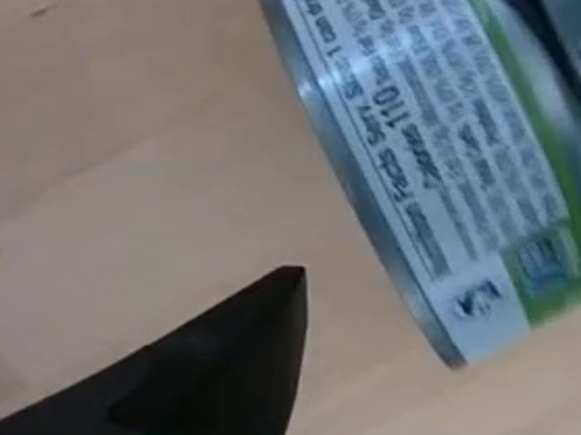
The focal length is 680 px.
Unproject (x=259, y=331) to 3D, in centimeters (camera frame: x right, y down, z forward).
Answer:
(-0.3, 1.4, 8.5)

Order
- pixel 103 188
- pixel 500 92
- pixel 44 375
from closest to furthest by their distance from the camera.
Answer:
pixel 500 92
pixel 103 188
pixel 44 375

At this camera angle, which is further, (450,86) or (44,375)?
(44,375)

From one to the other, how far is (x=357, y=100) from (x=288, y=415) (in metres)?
0.046

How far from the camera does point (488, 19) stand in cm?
8.4

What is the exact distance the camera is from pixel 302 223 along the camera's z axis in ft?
0.598

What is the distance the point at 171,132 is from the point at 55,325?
0.066 metres

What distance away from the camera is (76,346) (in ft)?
0.660

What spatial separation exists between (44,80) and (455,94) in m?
0.114

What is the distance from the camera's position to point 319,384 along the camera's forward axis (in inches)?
8.13

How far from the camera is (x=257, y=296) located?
0.094m

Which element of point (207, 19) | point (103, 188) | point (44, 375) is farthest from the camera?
point (44, 375)

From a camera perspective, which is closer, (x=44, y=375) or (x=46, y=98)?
(x=46, y=98)

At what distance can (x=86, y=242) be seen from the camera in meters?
0.186

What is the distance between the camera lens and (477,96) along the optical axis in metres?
0.085

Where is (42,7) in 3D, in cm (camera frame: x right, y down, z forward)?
(-5.5, -4.8, 15.9)

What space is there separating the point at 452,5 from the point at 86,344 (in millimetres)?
152

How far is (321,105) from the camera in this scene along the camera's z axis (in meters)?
0.090

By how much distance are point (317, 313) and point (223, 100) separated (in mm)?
66

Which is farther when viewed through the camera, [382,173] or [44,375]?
[44,375]

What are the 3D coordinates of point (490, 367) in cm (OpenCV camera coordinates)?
(6.2, 4.6, 20.3)

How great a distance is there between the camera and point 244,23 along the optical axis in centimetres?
15.9

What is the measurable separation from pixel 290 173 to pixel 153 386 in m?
0.110
